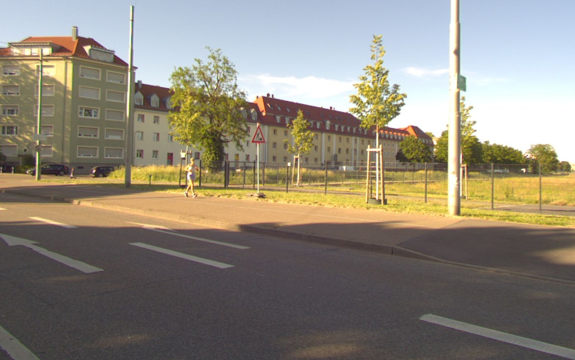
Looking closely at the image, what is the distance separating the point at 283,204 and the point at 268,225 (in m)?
4.63

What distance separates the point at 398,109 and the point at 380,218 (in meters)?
4.40

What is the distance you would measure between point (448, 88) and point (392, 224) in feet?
13.0

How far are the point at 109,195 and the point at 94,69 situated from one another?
156 feet

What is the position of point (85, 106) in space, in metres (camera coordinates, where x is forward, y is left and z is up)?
(61.64, 30.17, 10.57)

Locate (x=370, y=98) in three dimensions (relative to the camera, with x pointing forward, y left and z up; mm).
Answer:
(14592, -2913, 2794)

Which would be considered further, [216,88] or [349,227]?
[216,88]

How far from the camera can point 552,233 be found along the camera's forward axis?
9.73 meters

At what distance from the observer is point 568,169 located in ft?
45.3

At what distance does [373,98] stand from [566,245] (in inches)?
307

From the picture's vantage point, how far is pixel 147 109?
70.3 meters

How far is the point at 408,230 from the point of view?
10280 millimetres

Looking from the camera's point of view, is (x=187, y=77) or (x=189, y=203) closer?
(x=189, y=203)

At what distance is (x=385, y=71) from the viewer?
49.3 feet

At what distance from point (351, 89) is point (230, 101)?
37.2 m

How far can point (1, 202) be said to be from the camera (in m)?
20.1

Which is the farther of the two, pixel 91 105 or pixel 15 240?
pixel 91 105

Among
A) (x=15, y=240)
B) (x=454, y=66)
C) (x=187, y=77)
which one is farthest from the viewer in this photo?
(x=187, y=77)

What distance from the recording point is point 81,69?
6103 cm

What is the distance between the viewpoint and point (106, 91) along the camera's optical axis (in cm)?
6405

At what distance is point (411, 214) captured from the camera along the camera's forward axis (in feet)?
41.4

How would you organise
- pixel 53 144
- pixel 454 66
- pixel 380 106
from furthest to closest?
pixel 53 144 > pixel 380 106 > pixel 454 66

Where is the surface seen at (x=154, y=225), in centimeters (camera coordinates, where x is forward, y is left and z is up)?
(1272, 403, -132)
